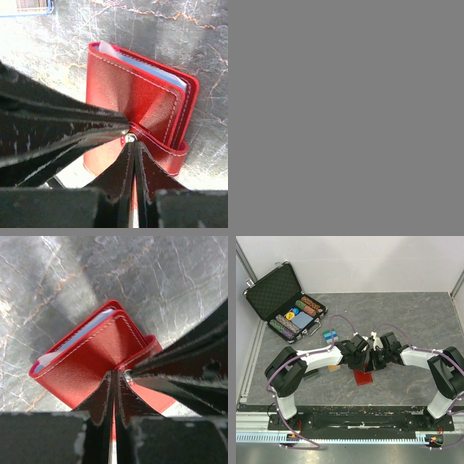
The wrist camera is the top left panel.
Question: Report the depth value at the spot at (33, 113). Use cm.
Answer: Roughly 10 cm.

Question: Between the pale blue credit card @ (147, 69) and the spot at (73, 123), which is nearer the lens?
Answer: It's the spot at (73, 123).

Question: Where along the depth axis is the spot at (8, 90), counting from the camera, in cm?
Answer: Looks like 9 cm.

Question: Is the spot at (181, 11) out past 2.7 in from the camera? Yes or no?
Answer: Yes

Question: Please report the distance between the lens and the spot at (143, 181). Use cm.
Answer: Estimated at 8 cm.

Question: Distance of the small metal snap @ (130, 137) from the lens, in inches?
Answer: The camera is 6 in from the small metal snap @ (130, 137).

